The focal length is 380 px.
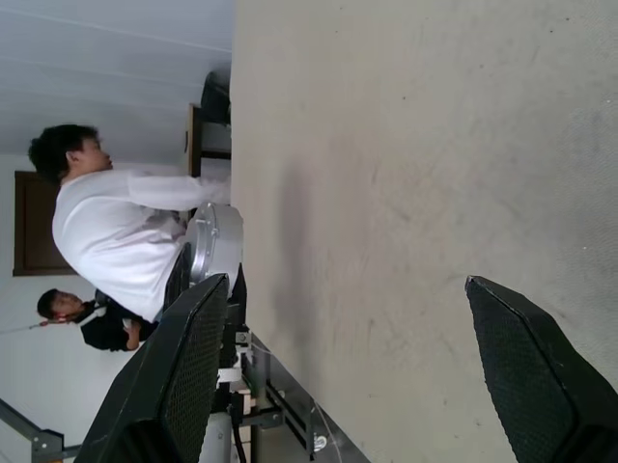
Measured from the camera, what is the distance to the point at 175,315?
8.2 cm

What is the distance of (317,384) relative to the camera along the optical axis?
33.8 centimetres

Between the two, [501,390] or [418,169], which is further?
[418,169]

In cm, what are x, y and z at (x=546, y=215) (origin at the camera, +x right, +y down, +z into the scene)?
(8.8, -0.5, 13.7)

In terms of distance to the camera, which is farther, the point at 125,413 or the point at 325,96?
the point at 325,96

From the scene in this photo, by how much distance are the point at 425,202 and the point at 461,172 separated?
0.095 feet

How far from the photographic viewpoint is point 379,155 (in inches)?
9.54

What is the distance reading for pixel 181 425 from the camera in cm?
6.7

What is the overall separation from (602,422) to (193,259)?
25.2cm

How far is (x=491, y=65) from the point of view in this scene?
161 millimetres

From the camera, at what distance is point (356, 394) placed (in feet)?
0.889

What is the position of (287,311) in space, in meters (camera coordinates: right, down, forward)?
(-0.017, 0.088, 0.414)

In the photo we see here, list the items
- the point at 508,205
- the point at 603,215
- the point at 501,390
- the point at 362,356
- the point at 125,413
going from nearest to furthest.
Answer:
1. the point at 125,413
2. the point at 501,390
3. the point at 603,215
4. the point at 508,205
5. the point at 362,356

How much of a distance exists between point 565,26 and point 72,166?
3.963 feet

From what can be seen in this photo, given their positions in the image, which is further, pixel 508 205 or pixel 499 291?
pixel 508 205

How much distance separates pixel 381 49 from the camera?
0.780 feet

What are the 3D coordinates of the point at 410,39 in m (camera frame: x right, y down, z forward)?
(0.060, -0.107, 0.212)

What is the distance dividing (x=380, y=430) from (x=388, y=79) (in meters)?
0.219

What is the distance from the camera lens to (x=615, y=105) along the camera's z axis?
0.385 feet

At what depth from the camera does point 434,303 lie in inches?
7.72

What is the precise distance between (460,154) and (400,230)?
2.34 inches

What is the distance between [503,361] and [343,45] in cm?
26.1

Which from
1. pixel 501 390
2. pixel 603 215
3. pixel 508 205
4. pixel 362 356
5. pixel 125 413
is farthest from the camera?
pixel 362 356
